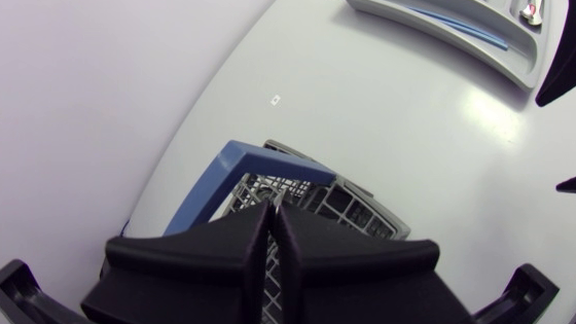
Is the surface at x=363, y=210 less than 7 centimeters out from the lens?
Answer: no
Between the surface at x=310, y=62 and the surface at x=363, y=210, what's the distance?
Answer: Around 31.1 centimeters, point to point.
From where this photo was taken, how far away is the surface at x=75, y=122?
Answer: Estimated at 41.9 centimeters.
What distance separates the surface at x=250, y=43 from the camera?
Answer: The surface at x=250, y=43 sits about 51.8 centimeters away.
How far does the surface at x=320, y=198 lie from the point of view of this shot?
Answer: Depth: 17.1 centimeters.
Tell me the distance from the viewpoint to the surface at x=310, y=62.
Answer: Depth: 38.4 centimeters.
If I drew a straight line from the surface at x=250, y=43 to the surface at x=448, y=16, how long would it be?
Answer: It's about 44.8 centimeters.
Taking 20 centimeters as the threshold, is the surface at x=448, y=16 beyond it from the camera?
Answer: yes
